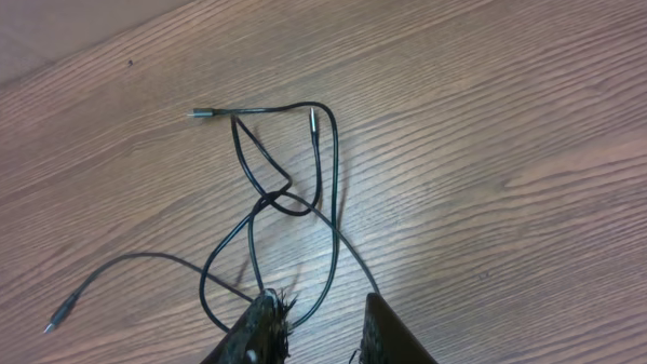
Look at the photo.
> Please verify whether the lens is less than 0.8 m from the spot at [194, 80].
Yes.
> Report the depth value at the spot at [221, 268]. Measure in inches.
16.0 in.
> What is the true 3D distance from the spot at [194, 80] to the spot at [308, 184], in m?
0.206 m.
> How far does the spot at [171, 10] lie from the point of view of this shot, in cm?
47.9 cm.
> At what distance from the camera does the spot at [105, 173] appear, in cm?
45.1 cm.
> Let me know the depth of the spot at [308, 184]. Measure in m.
0.411 m.
